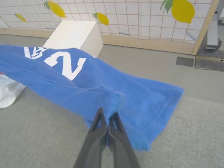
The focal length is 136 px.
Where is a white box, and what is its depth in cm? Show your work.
Pixel: (75, 34)
Endpoints: (53, 31), (102, 40)
Apparent size = √((102 − 53)² + (40 − 31)²) = 50 px
Real size ≈ 26.6 cm
Depth = focal length × real size / apparent size = 136 × 26.6 / 50 = 72.4 cm
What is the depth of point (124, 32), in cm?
67.2
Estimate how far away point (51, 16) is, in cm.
76.9
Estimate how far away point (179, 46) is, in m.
0.61
